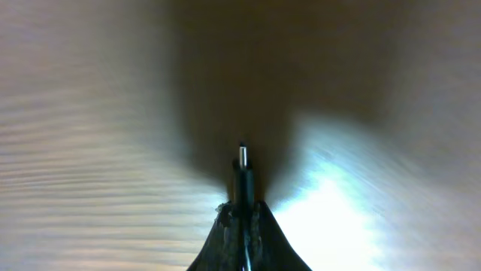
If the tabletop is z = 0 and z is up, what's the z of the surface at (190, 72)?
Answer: Around 0 mm
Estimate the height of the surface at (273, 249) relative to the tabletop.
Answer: Around 32 mm
